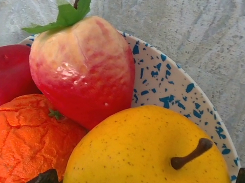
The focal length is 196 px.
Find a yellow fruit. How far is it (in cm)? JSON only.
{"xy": [141, 157], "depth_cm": 7.4}
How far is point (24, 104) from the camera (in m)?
0.119
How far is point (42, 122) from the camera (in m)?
0.115
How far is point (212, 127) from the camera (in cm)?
11.4
